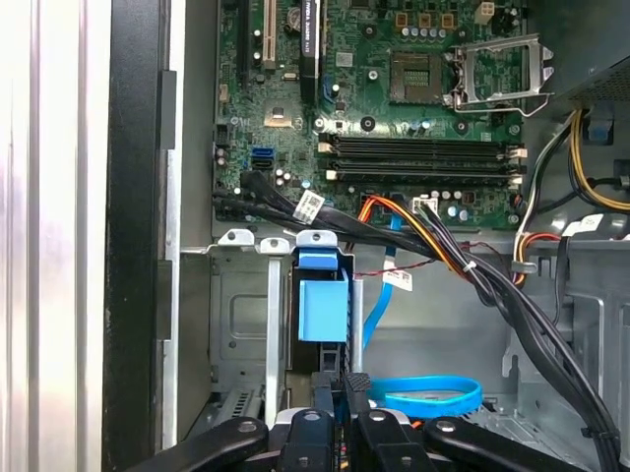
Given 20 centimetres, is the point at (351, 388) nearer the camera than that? yep
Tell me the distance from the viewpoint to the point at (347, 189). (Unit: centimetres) about 30.5 centimetres
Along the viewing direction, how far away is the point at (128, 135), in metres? about 0.149 metres
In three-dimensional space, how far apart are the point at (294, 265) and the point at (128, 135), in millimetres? about 84 millimetres
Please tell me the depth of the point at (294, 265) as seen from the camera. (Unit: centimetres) about 17.1 centimetres
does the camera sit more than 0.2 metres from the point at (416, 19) yep
